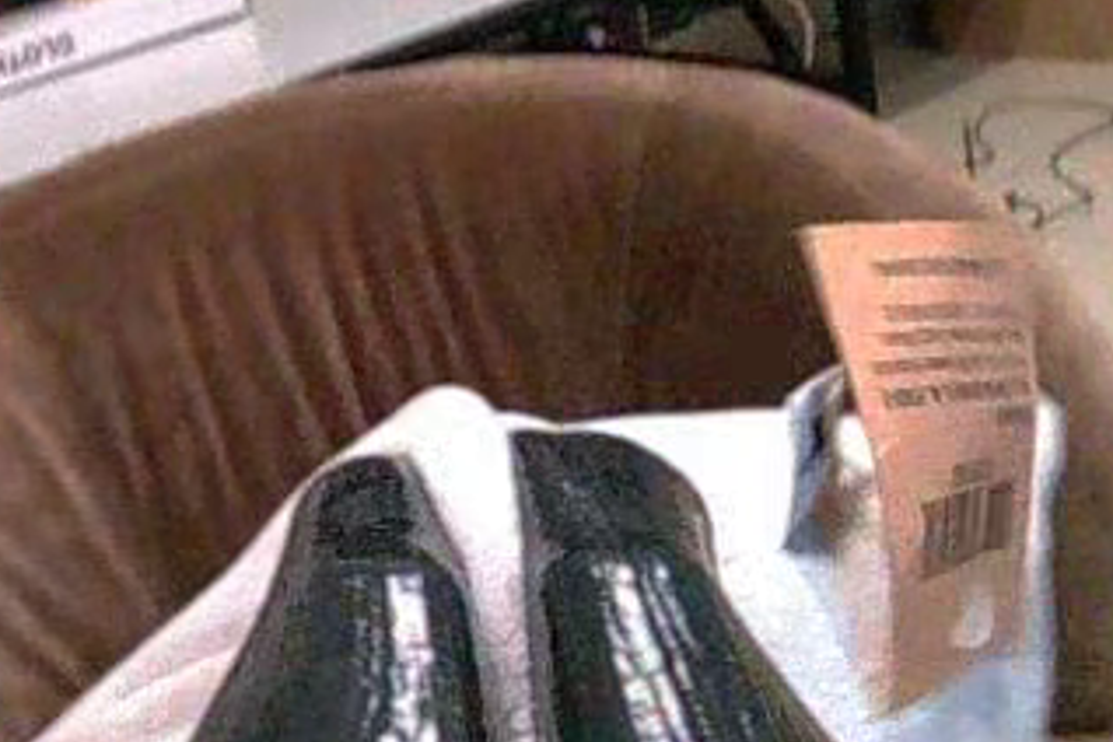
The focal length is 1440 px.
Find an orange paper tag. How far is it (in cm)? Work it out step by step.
Position in the image: (925, 302)
Opposite edges: (910, 221), (976, 660)
Size in pixels = √((976 - 910)² + (660 - 221)²) = 444 px
Actual size ≈ 3.6 cm
Depth = focal length × actual size / size in pixels = 1440 × 3.6 / 444 = 11.7 cm
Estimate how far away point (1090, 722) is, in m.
0.778
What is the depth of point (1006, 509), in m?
0.119
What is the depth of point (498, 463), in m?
0.093
